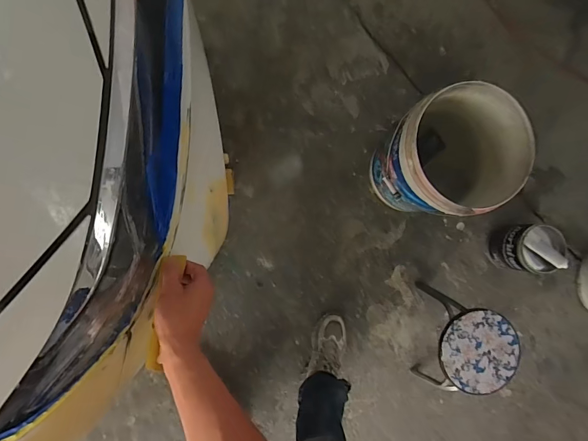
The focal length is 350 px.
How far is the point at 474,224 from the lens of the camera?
121.1 cm

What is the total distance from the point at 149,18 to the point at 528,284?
4.411 ft

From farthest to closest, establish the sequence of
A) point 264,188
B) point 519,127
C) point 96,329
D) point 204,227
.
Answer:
point 264,188
point 519,127
point 204,227
point 96,329

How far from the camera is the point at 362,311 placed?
1147 mm

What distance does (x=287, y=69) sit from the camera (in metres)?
1.126

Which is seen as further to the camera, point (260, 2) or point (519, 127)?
point (260, 2)

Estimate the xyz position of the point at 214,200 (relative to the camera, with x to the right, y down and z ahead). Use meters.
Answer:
(-0.137, -0.034, 0.613)

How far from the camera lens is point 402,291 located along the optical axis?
116.0 cm

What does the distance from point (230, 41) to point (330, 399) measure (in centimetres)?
107.4

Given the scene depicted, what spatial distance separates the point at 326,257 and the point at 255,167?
1.183 ft

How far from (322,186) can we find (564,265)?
75.1 centimetres

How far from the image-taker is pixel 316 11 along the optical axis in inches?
44.34

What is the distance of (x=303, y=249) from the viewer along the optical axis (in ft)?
3.678

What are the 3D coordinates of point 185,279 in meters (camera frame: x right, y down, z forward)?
(-0.148, 0.081, 0.485)

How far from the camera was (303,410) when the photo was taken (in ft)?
2.922

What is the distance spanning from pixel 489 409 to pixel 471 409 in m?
0.065

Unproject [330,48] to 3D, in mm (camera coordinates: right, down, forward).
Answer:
(118, -548, 1134)

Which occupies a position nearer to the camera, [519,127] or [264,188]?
[519,127]

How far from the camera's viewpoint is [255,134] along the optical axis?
111.0 cm

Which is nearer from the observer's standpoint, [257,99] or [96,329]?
[96,329]

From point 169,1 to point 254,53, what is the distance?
61.3 centimetres

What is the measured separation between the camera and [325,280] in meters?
1.139

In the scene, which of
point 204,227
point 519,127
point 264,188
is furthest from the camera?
point 264,188
